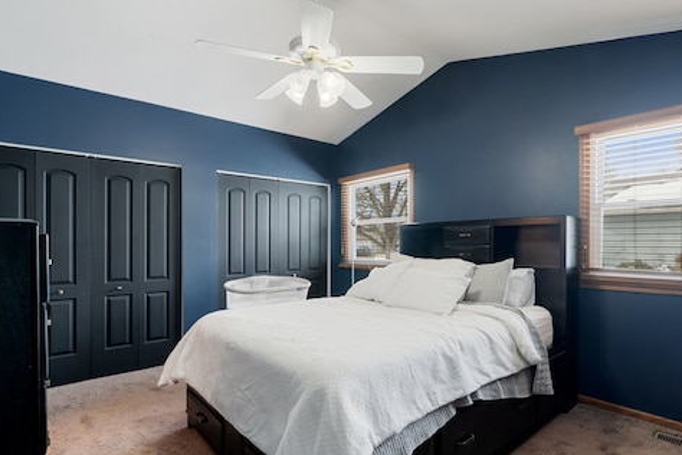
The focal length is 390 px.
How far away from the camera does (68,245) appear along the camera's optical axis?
353cm

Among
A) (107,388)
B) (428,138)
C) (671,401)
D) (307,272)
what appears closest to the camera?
(671,401)

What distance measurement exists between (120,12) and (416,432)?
10.5 feet

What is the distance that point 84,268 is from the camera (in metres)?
3.59

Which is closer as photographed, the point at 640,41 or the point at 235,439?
the point at 235,439

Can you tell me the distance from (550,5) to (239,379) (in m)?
2.71

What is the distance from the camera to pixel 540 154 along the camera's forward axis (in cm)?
307

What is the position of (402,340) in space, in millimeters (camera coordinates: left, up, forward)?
(-286, -523, 1781)

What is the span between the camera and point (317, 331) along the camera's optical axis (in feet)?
6.61

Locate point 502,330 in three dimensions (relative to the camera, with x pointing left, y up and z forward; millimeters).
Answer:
(-908, -576, 2118)

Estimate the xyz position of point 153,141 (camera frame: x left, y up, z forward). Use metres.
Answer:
(1.76, 0.80, 3.93)

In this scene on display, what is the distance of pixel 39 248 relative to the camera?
117 centimetres

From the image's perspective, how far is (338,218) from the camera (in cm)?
516

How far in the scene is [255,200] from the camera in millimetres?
4535

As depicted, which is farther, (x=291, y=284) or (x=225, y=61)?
(x=291, y=284)

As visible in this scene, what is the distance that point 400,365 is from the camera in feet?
5.18

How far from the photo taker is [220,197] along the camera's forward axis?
4.31 metres

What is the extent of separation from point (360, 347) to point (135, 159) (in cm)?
315

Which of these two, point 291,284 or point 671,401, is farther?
point 291,284

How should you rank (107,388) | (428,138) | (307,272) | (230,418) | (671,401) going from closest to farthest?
(230,418)
(671,401)
(107,388)
(428,138)
(307,272)

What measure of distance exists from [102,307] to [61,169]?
1.23m

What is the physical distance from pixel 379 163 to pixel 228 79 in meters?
1.78

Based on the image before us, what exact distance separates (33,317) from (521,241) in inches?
118
